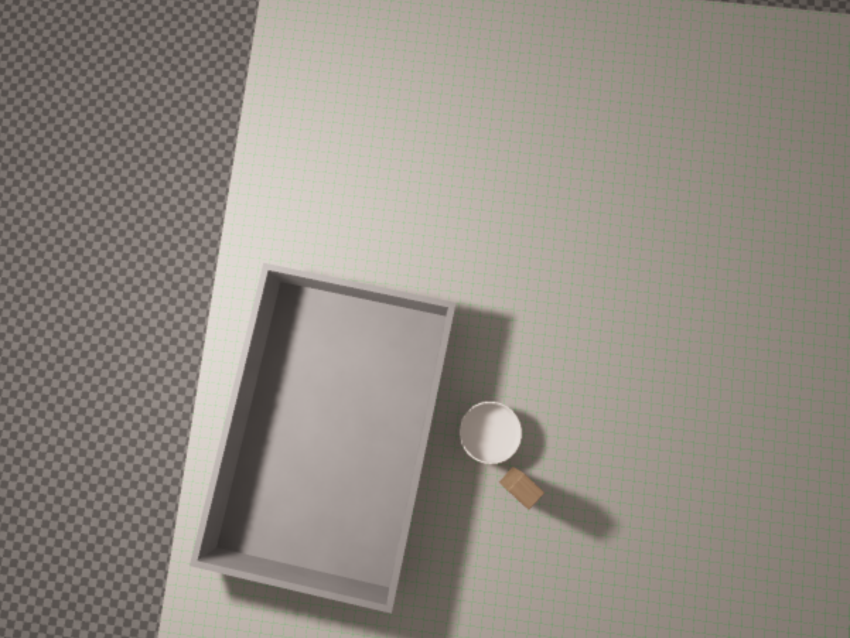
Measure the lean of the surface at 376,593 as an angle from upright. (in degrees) 0
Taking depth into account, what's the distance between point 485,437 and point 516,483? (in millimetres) 111
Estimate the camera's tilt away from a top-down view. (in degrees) 8
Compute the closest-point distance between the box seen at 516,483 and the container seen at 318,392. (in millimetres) 115
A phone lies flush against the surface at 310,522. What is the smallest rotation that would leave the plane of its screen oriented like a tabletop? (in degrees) 0
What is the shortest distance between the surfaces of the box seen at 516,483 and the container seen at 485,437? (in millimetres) 18
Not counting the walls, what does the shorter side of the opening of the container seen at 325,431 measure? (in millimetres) 252
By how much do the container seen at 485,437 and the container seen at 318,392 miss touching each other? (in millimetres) 43
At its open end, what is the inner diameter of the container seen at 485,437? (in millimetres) 83
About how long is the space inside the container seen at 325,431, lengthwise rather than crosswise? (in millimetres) 394
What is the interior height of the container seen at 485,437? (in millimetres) 30
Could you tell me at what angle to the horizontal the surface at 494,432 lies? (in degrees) 0
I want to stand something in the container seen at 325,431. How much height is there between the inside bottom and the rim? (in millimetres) 85
